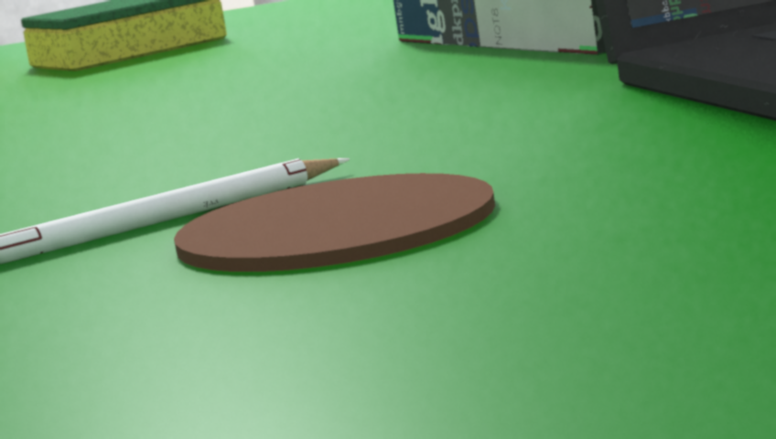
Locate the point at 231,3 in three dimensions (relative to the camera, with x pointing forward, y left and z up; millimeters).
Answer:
(4047, 352, 488)

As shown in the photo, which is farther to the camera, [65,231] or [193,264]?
[65,231]

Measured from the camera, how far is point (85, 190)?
63.5cm

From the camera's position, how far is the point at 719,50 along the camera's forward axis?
653 mm

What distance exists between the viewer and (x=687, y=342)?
0.367 m

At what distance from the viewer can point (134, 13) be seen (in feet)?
3.308

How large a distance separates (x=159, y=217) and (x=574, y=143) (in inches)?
5.41

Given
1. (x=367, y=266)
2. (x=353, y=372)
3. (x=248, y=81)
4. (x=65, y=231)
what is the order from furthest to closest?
(x=248, y=81), (x=65, y=231), (x=367, y=266), (x=353, y=372)

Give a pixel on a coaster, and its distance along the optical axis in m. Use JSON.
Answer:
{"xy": [334, 222], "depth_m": 0.507}

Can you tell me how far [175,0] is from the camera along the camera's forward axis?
1.021m

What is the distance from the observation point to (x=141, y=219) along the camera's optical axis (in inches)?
21.86

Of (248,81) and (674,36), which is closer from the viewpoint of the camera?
(674,36)

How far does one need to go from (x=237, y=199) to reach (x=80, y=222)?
0.053m

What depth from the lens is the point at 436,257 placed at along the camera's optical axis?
18.39 inches

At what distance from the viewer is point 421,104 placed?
709 millimetres

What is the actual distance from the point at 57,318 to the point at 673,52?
29.2 centimetres

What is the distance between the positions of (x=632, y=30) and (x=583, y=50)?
91 mm

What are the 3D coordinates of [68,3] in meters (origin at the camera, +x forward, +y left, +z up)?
(4.641, 0.827, 0.560)
